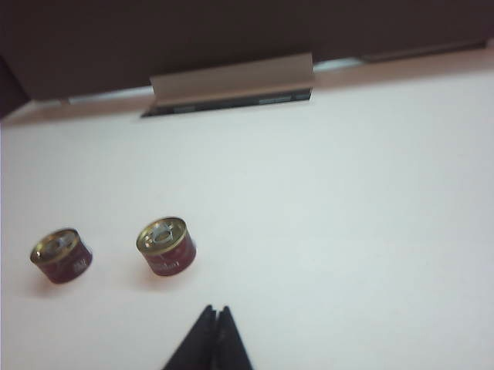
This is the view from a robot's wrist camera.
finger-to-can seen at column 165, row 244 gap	275mm.
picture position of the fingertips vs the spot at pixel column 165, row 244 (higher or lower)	Lower.
